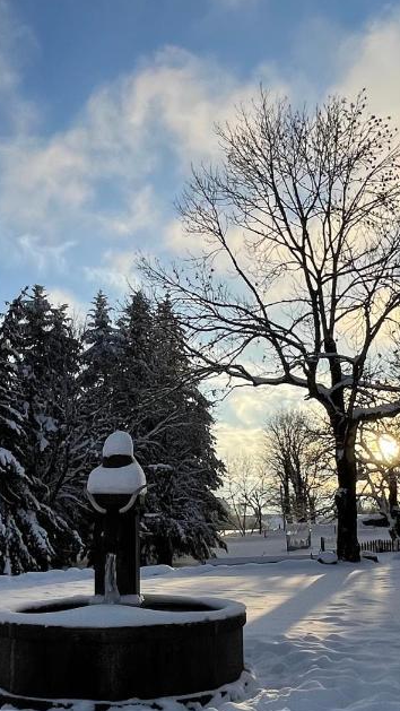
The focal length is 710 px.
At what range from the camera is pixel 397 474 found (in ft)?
68.1

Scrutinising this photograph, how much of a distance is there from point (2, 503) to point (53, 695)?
743 inches

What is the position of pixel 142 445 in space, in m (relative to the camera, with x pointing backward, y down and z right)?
(-30.86, 3.95, -2.49)

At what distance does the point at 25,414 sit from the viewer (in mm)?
27322

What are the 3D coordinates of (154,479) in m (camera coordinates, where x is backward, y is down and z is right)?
(-30.69, 5.41, -1.99)

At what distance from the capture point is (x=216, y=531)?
35.1 m

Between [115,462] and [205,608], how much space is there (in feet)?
6.16

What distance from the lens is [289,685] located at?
19.9ft

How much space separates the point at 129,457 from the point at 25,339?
25.0 metres

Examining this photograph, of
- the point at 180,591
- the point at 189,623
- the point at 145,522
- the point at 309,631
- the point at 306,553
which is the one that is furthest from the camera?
the point at 306,553

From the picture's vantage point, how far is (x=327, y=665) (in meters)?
6.68

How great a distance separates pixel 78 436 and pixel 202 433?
22.7 feet

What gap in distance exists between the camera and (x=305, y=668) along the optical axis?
6.65 metres

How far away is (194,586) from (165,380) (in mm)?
10226

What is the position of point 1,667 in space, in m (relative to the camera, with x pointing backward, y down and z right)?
(-5.72, 2.59, -1.64)

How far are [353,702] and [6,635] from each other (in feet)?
9.25

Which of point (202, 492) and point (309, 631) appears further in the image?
point (202, 492)

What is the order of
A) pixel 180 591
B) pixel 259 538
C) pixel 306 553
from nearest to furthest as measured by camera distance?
pixel 180 591 < pixel 306 553 < pixel 259 538

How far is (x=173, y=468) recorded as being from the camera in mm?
30274

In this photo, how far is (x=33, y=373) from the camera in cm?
3021

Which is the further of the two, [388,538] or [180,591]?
[388,538]

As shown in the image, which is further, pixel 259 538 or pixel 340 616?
pixel 259 538

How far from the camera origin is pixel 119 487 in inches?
270
